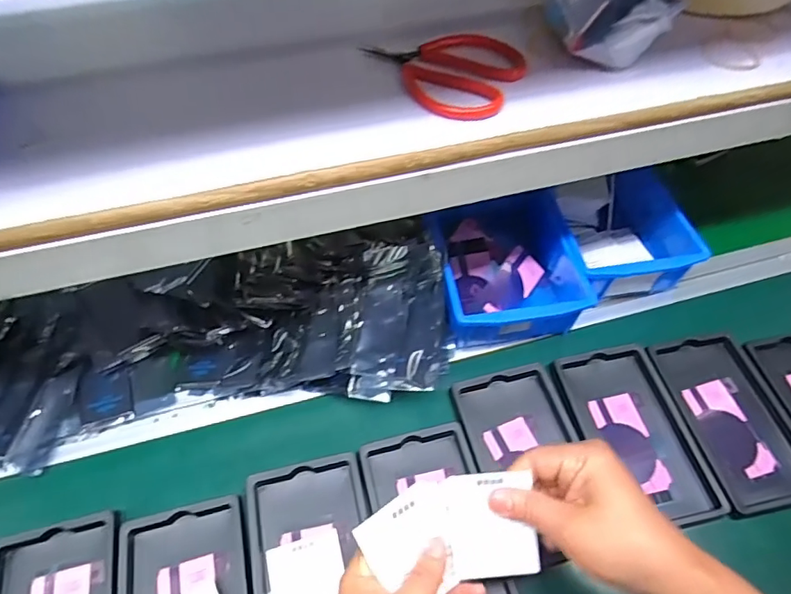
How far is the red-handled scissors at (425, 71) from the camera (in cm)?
38.0
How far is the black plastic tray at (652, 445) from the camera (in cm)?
45.8
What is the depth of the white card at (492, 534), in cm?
34.3
